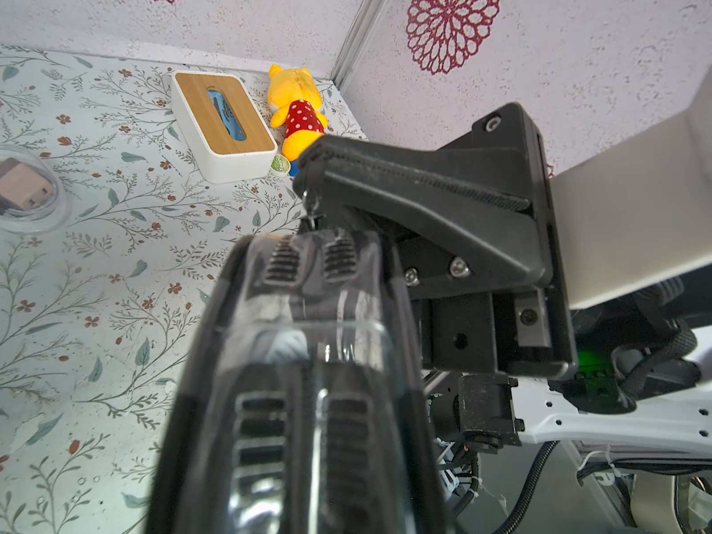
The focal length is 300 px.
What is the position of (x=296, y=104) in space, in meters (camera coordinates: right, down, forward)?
(-0.122, -0.304, 0.584)

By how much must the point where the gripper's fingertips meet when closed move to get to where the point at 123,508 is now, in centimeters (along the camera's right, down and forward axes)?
(-21.6, 16.8, 17.5)

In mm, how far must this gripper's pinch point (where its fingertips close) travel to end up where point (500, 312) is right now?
68

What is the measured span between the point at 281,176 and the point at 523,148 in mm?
504

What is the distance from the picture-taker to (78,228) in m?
0.347

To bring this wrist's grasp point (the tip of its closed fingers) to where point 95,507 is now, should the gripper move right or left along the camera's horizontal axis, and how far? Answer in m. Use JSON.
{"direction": "left", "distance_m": 0.235}

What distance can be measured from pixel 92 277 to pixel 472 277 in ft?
1.391

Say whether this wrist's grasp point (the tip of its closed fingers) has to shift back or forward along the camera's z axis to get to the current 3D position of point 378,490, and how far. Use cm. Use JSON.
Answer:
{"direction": "back", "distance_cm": 4.0}

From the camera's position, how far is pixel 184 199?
0.436 meters

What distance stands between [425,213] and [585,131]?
2.078ft

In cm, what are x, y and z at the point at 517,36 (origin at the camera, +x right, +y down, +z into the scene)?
(29.4, -39.6, 56.5)

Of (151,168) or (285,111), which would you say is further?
(285,111)

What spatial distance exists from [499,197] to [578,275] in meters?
0.038

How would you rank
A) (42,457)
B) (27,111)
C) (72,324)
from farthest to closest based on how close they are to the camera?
1. (27,111)
2. (72,324)
3. (42,457)

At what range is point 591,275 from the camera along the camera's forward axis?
0.327ft

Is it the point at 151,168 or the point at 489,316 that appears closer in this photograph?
the point at 489,316

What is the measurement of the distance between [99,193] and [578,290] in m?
0.510

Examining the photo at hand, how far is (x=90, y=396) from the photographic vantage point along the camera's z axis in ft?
0.953

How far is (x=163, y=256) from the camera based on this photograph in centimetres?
38.5

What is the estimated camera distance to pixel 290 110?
581 mm

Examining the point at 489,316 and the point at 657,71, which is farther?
the point at 657,71

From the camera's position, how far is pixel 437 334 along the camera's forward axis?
0.119 meters

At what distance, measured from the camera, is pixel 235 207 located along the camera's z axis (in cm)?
47.5

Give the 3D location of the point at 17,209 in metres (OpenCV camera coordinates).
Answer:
(-0.395, -0.063, 0.318)

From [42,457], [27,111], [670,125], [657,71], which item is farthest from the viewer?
[657,71]

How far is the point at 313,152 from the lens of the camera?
8.4 centimetres

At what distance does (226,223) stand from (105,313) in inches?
7.56
